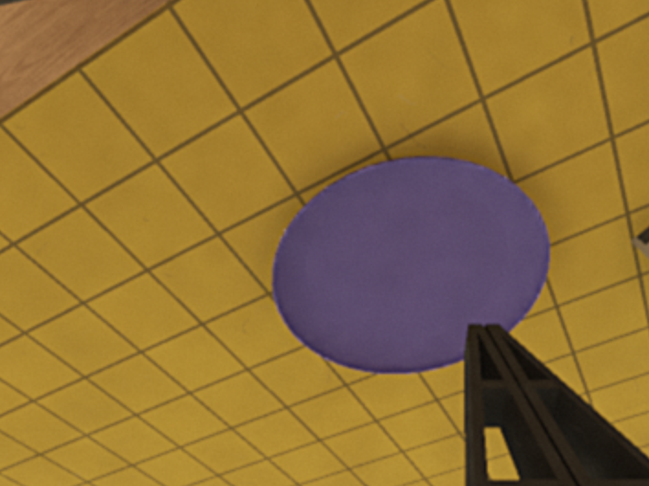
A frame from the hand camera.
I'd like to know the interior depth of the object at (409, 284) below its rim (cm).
1.1
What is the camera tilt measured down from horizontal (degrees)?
55
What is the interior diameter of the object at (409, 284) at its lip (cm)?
14.1
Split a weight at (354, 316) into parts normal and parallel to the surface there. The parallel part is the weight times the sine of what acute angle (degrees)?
0
